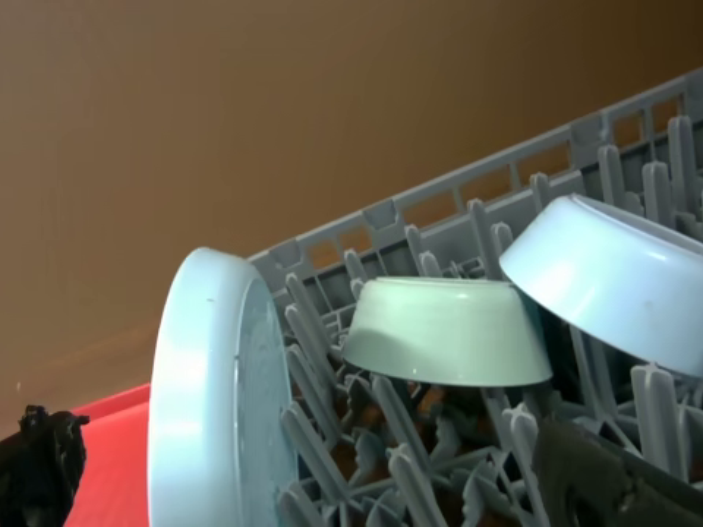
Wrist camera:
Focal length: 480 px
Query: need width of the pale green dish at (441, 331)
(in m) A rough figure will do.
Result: About 0.05 m.
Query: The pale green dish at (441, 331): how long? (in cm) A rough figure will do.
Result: About 10 cm.
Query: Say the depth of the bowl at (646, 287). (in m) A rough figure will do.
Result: About 0.21 m.
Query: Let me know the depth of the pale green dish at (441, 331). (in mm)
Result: About 238 mm.
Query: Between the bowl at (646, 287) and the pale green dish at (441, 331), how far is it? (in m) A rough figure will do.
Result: About 0.09 m.
